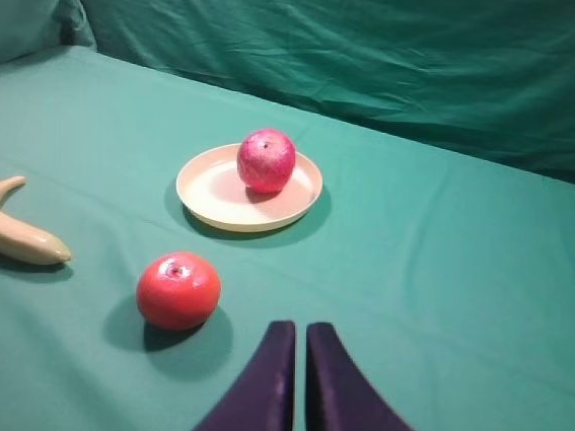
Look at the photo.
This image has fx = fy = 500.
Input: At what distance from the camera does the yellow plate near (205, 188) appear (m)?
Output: Approximately 0.667 meters.
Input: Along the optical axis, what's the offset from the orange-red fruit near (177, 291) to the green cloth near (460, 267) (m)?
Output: Around 0.116 meters deeper.
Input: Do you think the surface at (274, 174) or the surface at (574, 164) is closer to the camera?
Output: I'd say the surface at (274, 174).
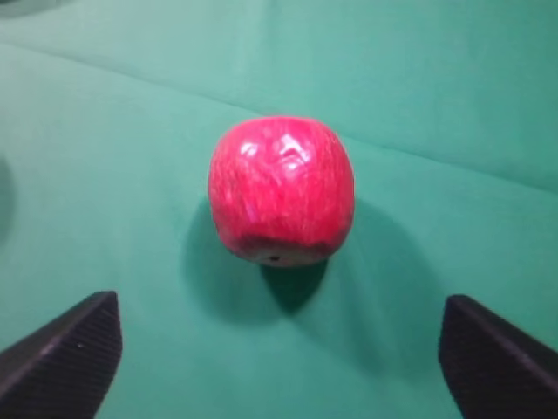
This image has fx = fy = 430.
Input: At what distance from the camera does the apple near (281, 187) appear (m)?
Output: Approximately 0.197 meters.
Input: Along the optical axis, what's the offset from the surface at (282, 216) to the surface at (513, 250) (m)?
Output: Around 0.073 meters deeper.
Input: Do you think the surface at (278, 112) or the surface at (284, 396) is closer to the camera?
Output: I'd say the surface at (284, 396).
